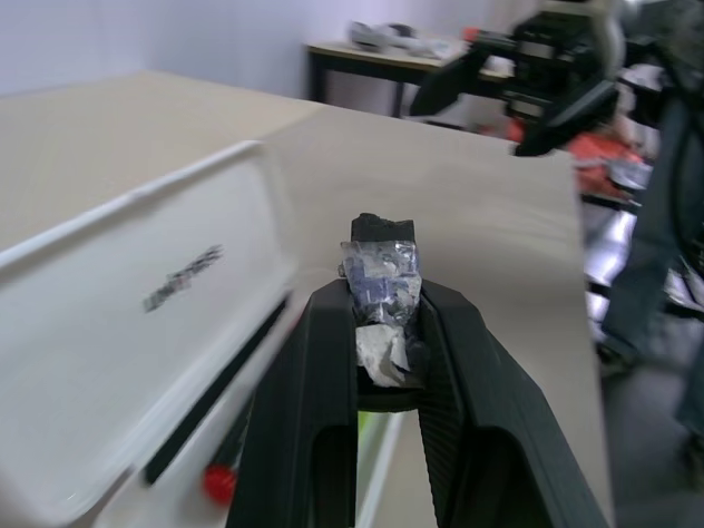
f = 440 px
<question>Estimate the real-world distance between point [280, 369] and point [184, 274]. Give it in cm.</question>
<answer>12.9 cm.</answer>
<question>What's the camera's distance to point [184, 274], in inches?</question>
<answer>7.1 in.</answer>
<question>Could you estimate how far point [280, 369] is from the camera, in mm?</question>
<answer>66 mm.</answer>
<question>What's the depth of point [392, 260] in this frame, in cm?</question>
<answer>9.4 cm.</answer>
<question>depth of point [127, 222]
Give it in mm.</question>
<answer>155 mm.</answer>
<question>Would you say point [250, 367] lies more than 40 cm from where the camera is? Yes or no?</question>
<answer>No.</answer>
